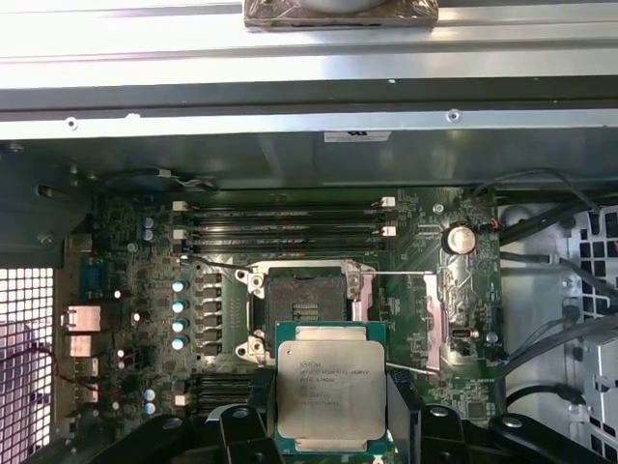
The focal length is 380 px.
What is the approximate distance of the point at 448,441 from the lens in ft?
0.31

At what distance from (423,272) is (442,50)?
18.0 centimetres

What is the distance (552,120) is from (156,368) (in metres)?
0.28

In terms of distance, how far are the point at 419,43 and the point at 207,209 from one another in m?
0.22

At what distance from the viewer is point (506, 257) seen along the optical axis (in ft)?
0.95

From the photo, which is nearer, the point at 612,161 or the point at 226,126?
the point at 226,126

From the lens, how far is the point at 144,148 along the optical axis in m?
0.20

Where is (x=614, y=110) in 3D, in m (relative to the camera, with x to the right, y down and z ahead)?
(0.109, -0.044, 0.134)

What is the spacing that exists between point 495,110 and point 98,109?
0.471 ft

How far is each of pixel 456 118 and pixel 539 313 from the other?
0.727ft

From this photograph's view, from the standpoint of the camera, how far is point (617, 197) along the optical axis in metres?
0.26

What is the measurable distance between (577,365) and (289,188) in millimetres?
255

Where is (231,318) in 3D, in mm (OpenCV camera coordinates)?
(-55, 60, 280)

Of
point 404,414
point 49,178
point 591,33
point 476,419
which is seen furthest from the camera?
point 591,33

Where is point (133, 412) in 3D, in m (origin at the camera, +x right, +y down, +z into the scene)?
(-0.126, 0.128, 0.277)

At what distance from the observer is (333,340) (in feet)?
0.51

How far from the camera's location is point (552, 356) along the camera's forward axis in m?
0.29

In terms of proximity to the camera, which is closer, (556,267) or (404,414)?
(404,414)

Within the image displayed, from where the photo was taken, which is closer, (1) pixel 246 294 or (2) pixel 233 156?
(2) pixel 233 156

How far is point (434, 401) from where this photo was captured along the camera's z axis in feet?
0.88

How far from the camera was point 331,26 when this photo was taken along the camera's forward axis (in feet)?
1.03

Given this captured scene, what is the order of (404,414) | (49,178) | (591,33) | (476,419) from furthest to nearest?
(591,33), (476,419), (49,178), (404,414)

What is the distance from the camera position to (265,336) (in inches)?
10.89
